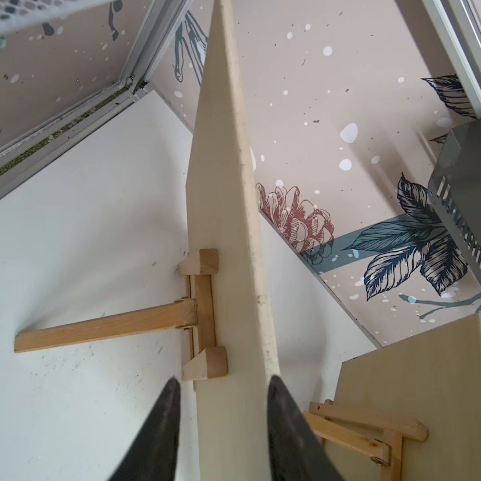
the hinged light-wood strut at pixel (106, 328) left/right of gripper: Left
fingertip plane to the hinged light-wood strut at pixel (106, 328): 0.127 m
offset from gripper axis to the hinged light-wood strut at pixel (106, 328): 0.108 m to the left, then 0.098 m down
